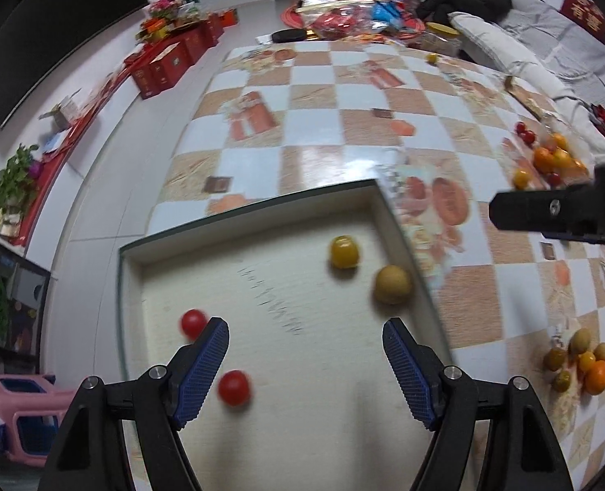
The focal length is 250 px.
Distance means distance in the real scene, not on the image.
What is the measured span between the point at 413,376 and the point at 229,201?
0.654ft

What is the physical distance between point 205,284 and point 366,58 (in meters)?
0.423

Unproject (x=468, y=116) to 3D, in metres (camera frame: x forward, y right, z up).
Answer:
(0.262, 0.227, 0.180)

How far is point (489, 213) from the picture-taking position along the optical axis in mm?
99

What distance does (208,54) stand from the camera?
65.21 inches

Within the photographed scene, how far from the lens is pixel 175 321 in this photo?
0.564 ft

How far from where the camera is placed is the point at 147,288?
0.184 m

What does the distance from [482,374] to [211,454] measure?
213 mm

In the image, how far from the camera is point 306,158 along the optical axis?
239 millimetres

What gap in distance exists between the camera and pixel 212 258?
0.192 metres

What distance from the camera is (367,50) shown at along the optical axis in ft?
1.157

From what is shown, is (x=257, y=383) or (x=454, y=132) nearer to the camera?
(x=257, y=383)

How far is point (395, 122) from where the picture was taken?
0.257m

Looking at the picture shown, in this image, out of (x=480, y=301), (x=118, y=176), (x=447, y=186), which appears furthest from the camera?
(x=118, y=176)

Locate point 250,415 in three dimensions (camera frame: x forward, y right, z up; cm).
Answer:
(14.1, -3.6, -11.4)

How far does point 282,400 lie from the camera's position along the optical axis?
0.146m

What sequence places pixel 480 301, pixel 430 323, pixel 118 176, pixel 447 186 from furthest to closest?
1. pixel 118 176
2. pixel 447 186
3. pixel 480 301
4. pixel 430 323

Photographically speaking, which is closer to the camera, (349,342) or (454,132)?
(349,342)

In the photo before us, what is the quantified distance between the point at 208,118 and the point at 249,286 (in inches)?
8.98

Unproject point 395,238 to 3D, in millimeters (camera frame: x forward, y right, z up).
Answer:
(170, 65, 5)

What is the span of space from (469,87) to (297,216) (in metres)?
0.387

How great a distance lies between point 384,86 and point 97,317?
1.180 meters

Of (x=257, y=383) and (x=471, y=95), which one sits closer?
(x=257, y=383)
